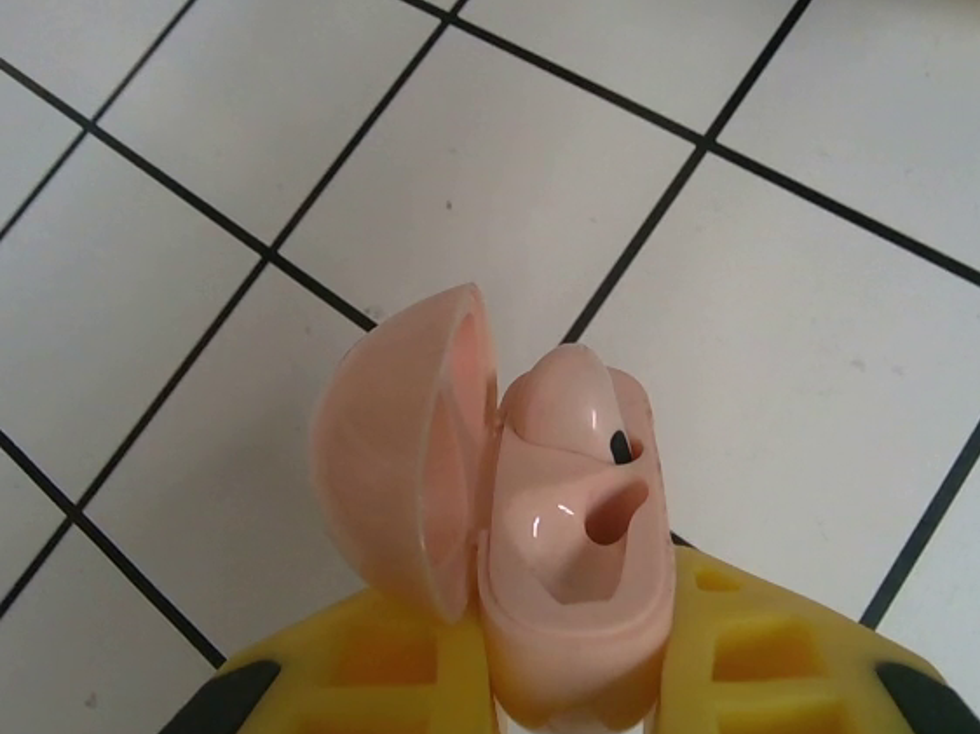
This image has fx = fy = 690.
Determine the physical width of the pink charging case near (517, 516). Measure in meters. 0.045 m
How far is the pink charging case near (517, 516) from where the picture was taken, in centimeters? 7.6 cm
